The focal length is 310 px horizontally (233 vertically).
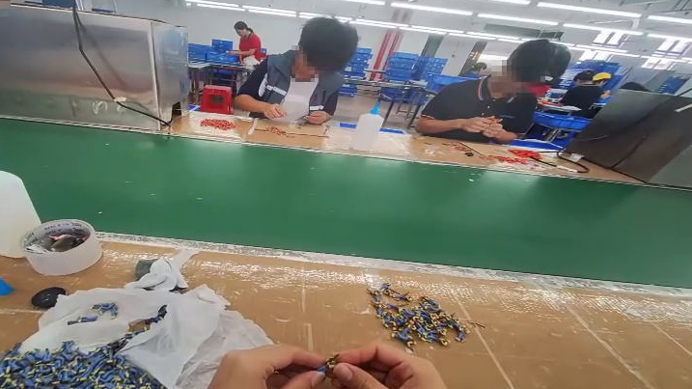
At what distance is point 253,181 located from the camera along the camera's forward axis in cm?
101.1

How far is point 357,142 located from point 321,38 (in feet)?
1.63

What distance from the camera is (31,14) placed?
611 millimetres

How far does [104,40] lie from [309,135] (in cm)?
77.6

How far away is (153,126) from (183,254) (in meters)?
0.75

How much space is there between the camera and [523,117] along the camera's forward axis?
1.82m

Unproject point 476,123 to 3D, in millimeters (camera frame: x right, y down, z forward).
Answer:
(553, -422, 1541)

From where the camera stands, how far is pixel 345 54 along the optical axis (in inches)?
47.67

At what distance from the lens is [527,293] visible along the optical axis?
0.56 meters

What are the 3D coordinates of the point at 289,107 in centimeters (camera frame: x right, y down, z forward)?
(-31.9, -63.8, 166.9)

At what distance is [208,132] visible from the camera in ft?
3.35

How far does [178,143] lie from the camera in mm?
939

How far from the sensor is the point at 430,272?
545 mm

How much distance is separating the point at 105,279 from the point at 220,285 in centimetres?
15.1

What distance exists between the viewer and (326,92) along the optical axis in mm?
1423

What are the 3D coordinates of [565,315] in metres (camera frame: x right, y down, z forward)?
(0.307, 0.235, 0.535)
